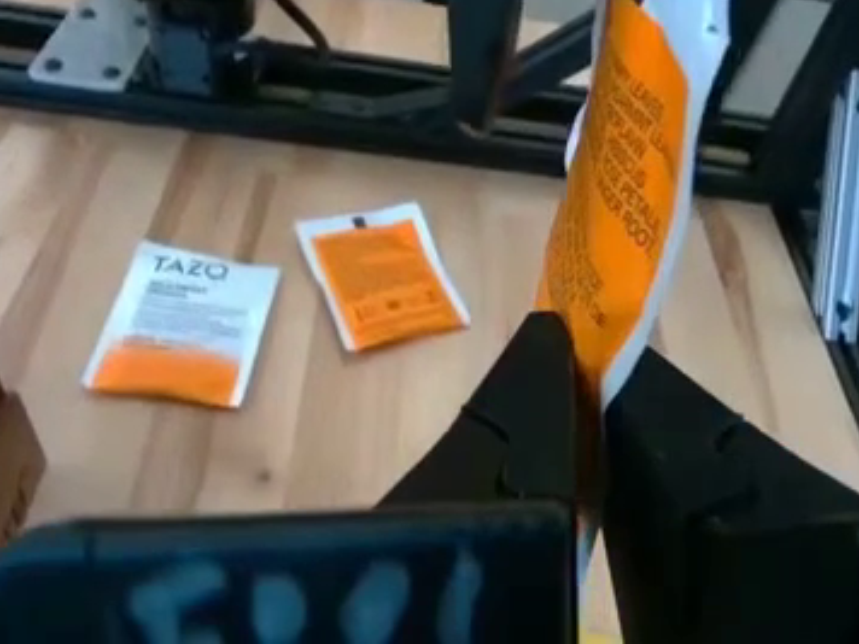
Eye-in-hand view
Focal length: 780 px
Query: Estimate the flat sachet at [184, 319]'s real width, not how big it looks in the image. (in inches)
Result: Best guess: 2.6 in.
Query: the depth at the flat sachet at [184, 319] in inches?
Result: Approximately 13.9 in.
